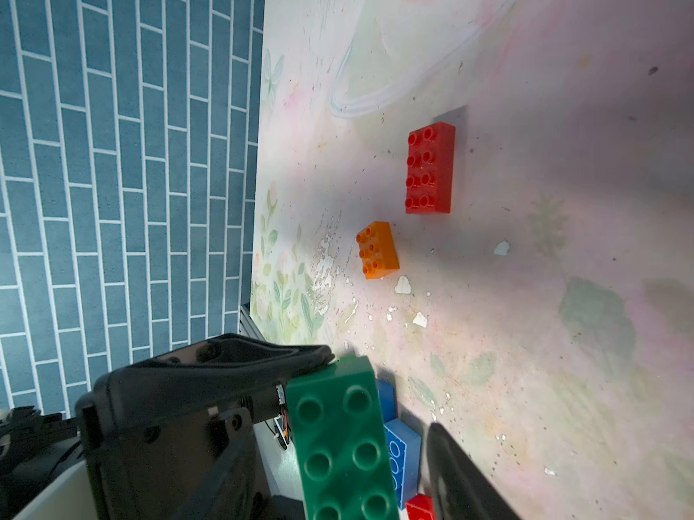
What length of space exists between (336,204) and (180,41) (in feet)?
1.53

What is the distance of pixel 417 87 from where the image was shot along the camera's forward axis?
0.908 feet

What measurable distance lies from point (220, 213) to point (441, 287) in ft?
1.89

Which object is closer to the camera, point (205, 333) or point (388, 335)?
point (388, 335)

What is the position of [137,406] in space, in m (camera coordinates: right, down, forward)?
(-0.066, 0.043, 0.088)

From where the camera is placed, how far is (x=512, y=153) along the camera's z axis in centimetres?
20.9

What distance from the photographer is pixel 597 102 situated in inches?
6.78

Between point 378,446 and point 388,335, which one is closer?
point 378,446

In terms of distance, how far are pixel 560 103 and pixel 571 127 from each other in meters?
0.02

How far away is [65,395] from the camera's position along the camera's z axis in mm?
598

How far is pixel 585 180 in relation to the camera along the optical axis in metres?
0.18

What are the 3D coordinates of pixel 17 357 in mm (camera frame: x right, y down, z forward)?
(-640, 175, 530)

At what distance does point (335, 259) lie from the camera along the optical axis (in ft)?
1.28

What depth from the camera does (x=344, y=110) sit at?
37.2 cm

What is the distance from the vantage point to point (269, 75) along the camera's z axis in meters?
0.58

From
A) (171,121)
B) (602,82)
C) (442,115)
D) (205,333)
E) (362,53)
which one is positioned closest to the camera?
(602,82)

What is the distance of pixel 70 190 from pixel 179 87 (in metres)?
0.27
